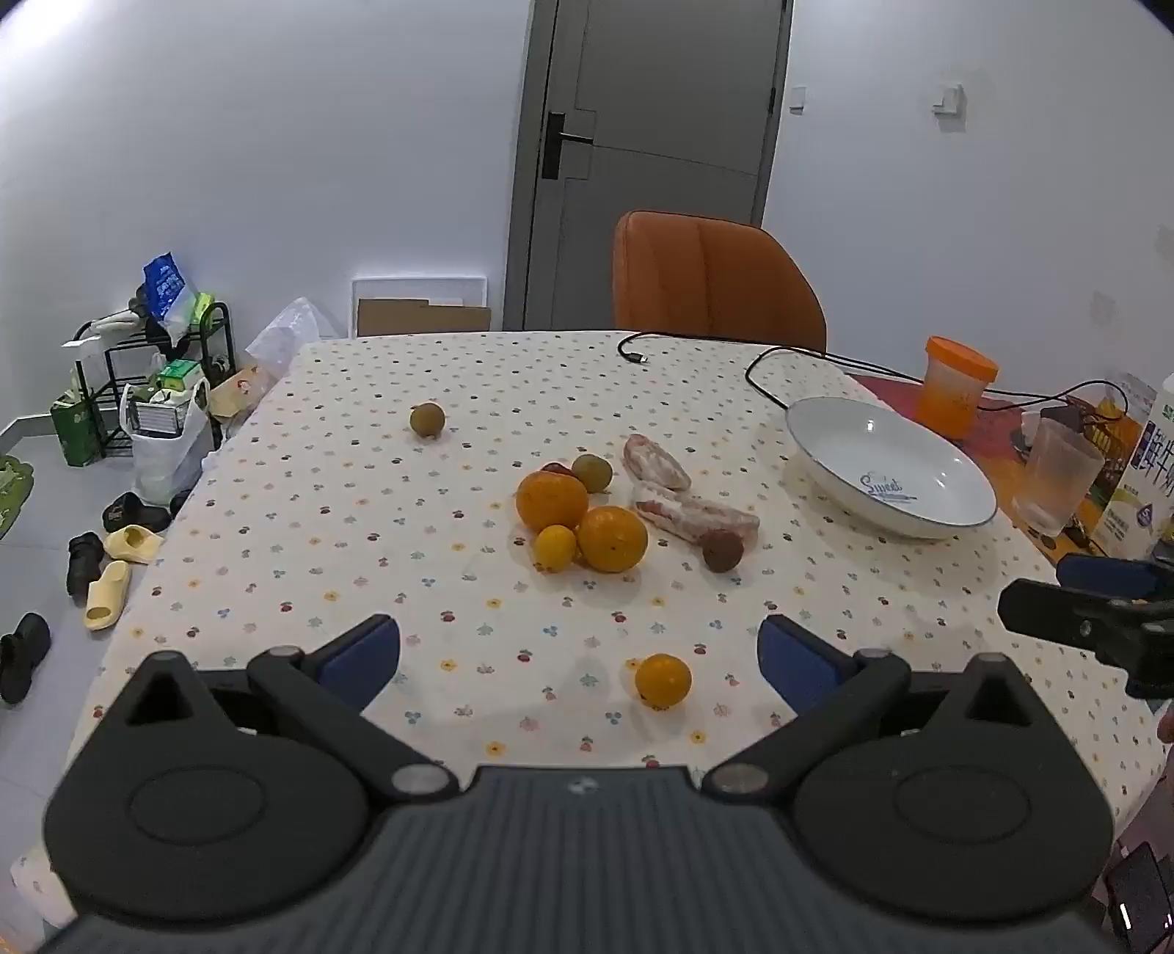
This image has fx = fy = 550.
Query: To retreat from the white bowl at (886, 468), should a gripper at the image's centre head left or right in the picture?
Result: left
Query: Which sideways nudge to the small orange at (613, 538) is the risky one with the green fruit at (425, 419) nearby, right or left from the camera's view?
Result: left
